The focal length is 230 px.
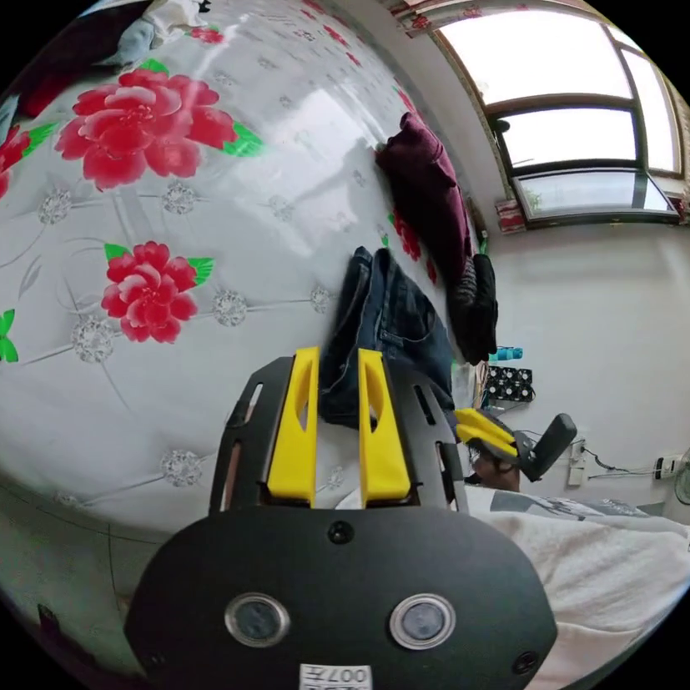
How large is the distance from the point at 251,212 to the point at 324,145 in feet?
0.723

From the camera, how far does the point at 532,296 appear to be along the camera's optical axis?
1.360 meters

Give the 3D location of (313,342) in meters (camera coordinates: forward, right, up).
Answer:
(0.263, -0.036, 0.003)

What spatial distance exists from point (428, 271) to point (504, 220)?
157.9cm

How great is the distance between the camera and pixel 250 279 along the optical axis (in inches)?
8.16

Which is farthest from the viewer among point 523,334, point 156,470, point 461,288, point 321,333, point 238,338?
point 523,334

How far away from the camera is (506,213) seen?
141.2 cm

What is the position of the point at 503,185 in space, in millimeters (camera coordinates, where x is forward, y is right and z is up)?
(1304, 1210, 1227)

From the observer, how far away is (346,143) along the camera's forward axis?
0.350m

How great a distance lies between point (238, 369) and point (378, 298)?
0.683ft

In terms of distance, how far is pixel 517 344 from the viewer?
1.333 meters

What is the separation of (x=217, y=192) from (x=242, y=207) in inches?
1.19

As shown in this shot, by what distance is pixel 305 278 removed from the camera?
0.260 m

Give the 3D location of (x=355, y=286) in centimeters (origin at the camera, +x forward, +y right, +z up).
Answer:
(31.2, 1.4, 7.9)

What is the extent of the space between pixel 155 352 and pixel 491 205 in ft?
7.284

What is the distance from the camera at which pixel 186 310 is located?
0.162 meters

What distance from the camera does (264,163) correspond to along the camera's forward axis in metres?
0.218

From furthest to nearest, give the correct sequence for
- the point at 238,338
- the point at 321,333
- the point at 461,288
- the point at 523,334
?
1. the point at 523,334
2. the point at 461,288
3. the point at 321,333
4. the point at 238,338

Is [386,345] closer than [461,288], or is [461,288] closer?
[386,345]

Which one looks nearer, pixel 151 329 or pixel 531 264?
pixel 151 329

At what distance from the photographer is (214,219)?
0.585 feet

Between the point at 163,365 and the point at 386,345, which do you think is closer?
the point at 163,365

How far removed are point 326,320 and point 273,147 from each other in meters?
0.238
